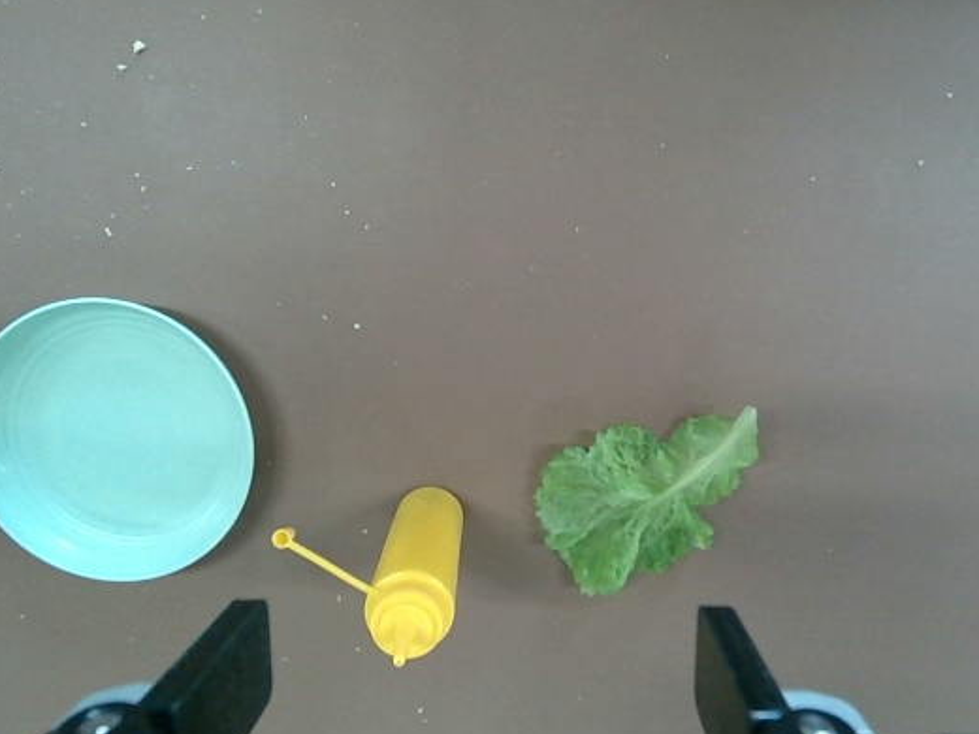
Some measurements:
The straight-line distance between the gripper tips and the yellow squeeze bottle at pixel (415, 569) is 0.24m.
Lining my fingers up with the green lettuce leaf at pixel (646, 501) takes a sideways move of 0.09m right.
The gripper's remaining advance to be level with the green lettuce leaf at pixel (646, 501) is 0.33m.
